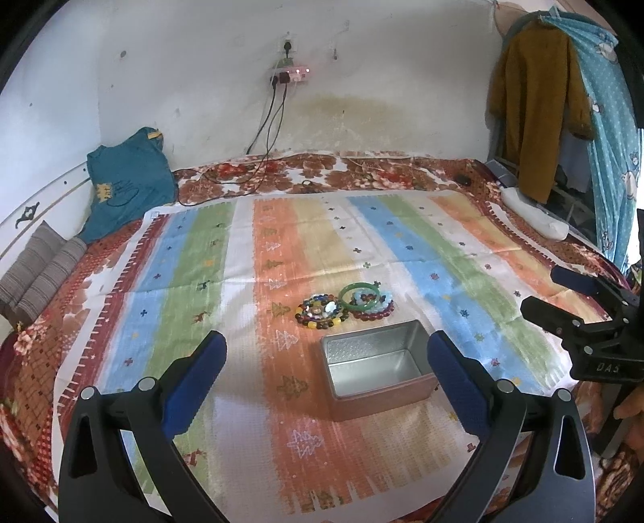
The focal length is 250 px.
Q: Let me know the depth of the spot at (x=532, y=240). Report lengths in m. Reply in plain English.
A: From the viewpoint of this photo, the spot at (x=532, y=240) is 0.697 m away.
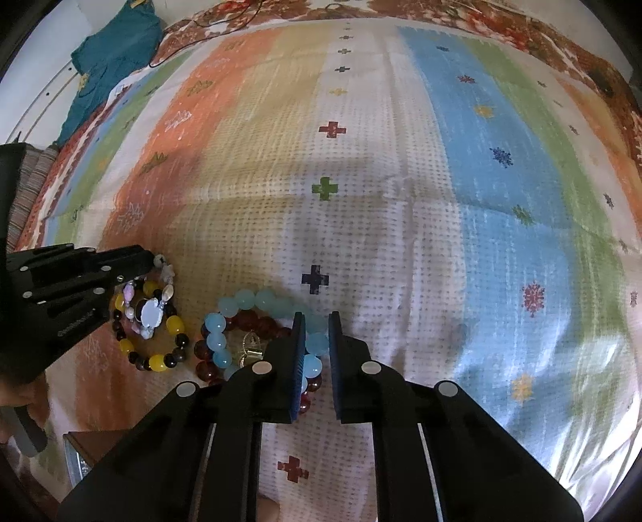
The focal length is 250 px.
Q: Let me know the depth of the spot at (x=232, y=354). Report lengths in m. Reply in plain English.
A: From the viewpoint of this photo, the spot at (x=232, y=354) is 0.127 m away.
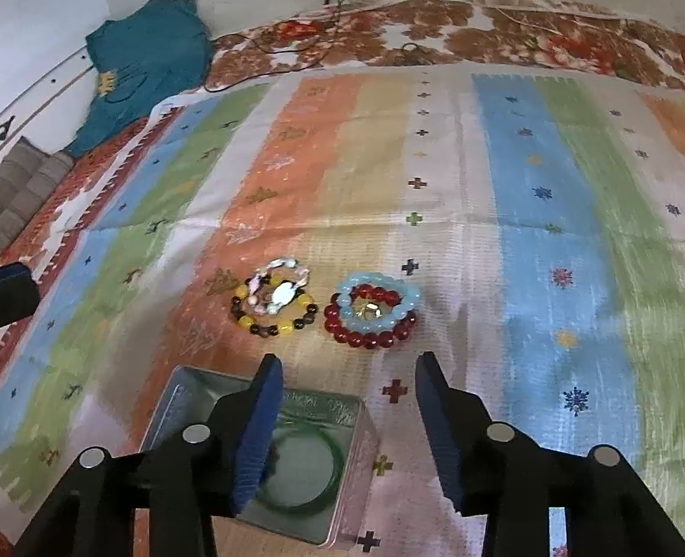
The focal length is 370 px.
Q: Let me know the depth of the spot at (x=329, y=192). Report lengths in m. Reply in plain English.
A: From the viewpoint of this photo, the spot at (x=329, y=192) is 0.416 m away.
